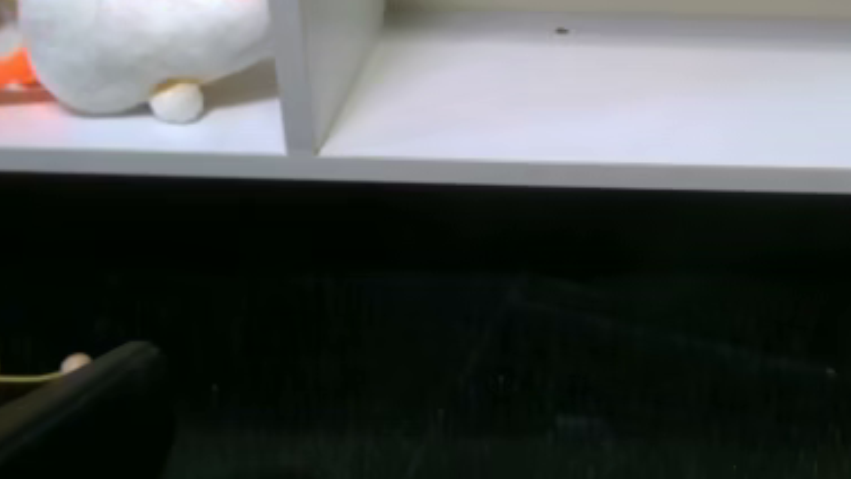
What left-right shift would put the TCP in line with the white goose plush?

17.1 cm to the left

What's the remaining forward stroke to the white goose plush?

22.5 cm

